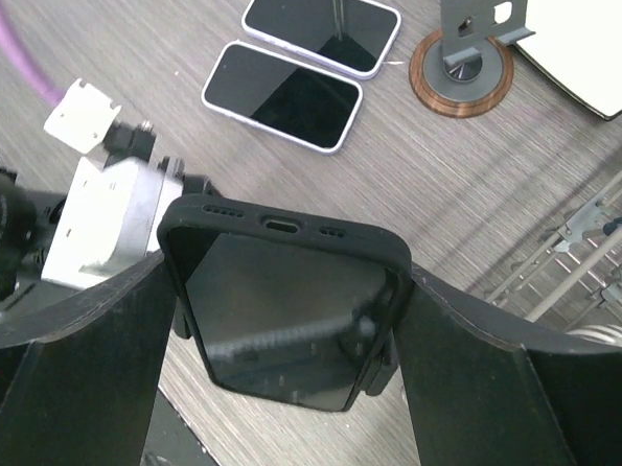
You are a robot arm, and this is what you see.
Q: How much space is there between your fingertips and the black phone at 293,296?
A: 2.3 centimeters
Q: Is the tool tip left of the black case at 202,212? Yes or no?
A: no
